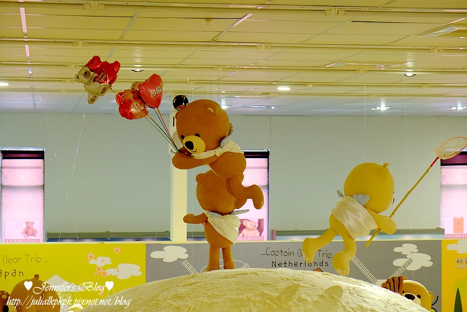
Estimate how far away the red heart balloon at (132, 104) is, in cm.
695.0
